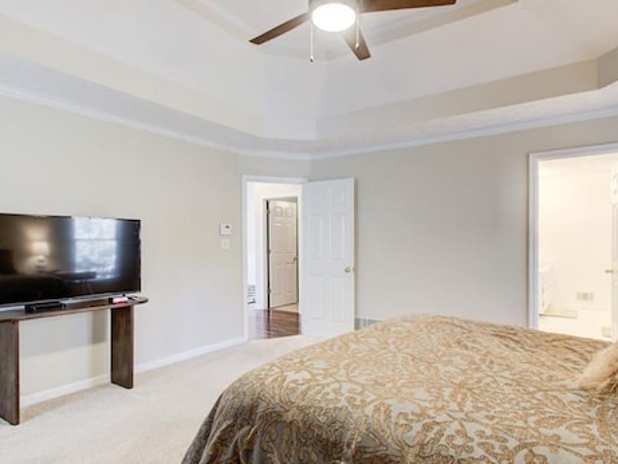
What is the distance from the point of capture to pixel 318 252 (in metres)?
5.19

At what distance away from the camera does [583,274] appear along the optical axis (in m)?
6.32

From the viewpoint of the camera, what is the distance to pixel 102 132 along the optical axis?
3.63 metres

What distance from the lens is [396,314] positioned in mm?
4676

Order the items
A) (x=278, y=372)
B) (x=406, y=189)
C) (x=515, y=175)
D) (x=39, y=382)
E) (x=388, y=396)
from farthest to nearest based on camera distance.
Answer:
1. (x=406, y=189)
2. (x=515, y=175)
3. (x=39, y=382)
4. (x=278, y=372)
5. (x=388, y=396)

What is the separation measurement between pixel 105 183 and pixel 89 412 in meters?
1.92

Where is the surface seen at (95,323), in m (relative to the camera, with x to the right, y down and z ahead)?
(-1.92, 0.82, 3.66)

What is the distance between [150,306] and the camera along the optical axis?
4050mm

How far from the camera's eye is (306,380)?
1.42 metres

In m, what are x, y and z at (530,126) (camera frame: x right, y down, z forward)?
(2.20, -1.05, 3.79)

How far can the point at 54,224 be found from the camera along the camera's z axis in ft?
10.1

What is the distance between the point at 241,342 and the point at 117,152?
8.70 ft

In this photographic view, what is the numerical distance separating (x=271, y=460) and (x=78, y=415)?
2.41 m

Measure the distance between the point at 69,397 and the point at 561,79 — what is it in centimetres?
480

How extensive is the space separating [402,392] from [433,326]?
95cm

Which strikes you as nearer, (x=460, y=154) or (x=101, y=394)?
(x=101, y=394)

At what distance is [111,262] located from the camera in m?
3.46

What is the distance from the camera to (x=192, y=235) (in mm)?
4456

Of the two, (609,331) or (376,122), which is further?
(609,331)

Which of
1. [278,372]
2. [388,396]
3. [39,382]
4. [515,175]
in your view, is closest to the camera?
[388,396]

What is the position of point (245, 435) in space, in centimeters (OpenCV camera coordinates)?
(-22, 70, 141)

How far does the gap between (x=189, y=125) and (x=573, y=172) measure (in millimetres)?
5945
